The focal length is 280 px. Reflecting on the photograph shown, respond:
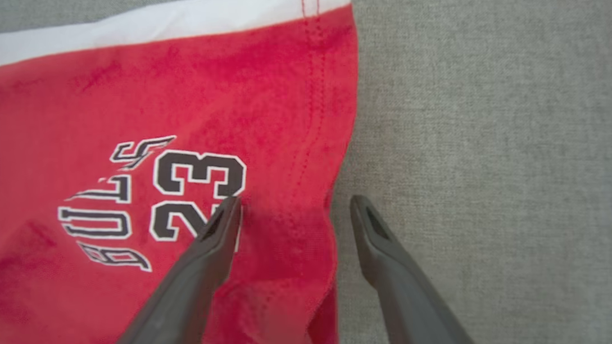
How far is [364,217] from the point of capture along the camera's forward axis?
91 millimetres

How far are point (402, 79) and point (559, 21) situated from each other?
67 mm

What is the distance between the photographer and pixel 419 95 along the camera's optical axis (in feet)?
0.354

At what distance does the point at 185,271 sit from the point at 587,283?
13.4cm

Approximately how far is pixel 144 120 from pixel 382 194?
0.103 meters

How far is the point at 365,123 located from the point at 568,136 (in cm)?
7.4

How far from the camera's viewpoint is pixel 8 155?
0.401ft

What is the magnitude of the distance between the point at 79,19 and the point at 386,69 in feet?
0.509

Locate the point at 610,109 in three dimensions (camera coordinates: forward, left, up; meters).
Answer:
(0.099, -0.114, 0.023)

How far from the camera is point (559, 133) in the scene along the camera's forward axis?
100 millimetres

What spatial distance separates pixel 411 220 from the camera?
0.103 m

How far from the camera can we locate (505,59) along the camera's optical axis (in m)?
0.106

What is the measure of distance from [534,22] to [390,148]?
0.255ft

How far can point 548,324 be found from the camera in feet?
0.310

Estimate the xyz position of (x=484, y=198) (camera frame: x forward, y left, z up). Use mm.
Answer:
(101, -65, -10)

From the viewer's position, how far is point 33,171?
0.395ft

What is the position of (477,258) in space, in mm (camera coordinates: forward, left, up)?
(99, -62, -31)

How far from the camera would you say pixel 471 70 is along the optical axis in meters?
0.107
